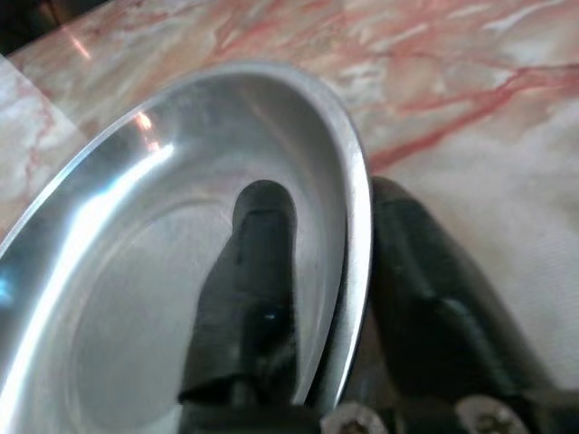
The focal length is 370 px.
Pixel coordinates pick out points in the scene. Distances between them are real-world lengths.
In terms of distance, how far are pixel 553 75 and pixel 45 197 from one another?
0.233 meters

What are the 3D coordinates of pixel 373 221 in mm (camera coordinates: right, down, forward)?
(17, 2, 74)

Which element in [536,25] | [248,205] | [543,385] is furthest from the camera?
[536,25]

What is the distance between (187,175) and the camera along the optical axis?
178 mm

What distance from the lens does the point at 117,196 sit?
18.5cm

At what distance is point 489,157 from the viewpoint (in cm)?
13.1

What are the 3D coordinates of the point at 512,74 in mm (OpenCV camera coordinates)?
(95, -59, 153)

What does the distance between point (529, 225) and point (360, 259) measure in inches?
2.74

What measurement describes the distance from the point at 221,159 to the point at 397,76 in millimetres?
100

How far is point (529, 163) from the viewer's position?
122 millimetres

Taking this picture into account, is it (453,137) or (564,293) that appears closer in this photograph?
(564,293)

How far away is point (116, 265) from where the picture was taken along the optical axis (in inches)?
6.86

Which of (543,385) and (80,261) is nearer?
(543,385)

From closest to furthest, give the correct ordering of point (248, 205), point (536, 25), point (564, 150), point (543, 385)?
point (543, 385) < point (248, 205) < point (564, 150) < point (536, 25)

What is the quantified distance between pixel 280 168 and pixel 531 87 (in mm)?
106

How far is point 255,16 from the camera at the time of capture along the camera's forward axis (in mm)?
349

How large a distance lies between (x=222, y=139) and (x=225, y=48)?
0.195m

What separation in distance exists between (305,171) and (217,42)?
269 mm

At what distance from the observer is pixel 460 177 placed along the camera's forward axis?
13.0 centimetres

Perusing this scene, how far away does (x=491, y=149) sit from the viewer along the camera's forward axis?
13.3 centimetres

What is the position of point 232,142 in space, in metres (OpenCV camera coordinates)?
(-0.026, -0.032, 0.165)

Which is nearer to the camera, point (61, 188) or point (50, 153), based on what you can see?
point (61, 188)

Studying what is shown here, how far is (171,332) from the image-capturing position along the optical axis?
140mm
